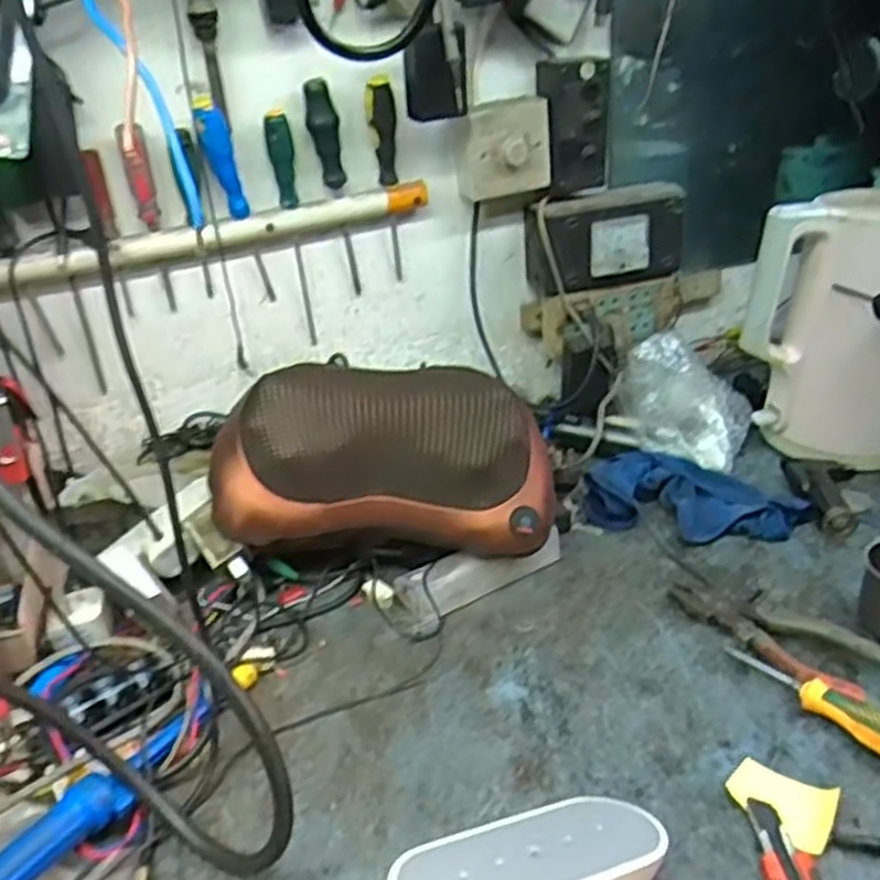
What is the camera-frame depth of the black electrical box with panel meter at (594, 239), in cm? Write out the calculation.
Edges: (525, 253), (682, 225)
True size across the line of sight ~ 17.5 cm
Apparent size = sqrt((682 - 525)**2 + (253 - 225)**2) = 159 px
Focal length ~ 850 px
Distance = focal length * true size / apparent size = 850 * 17.5 / 159 = 93.6 cm
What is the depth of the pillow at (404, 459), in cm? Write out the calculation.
Edges: (210, 459), (552, 466)
True size across the line of sight ~ 30.7 cm
Apparent size = sqrt((552 - 210)**2 + (466 - 459)**2) = 342 px
Distance = focal length * true size / apparent size = 850 * 30.7 / 342 = 76.3 cm
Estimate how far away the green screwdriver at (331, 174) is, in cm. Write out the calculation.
Edges: (324, 80), (353, 288)
True size across the line of sight ~ 20.6 cm
Apparent size = sqrt((353 - 324)**2 + (288 - 80)**2) = 210 px
Distance = focal length * true size / apparent size = 850 * 20.6 / 210 = 83.4 cm
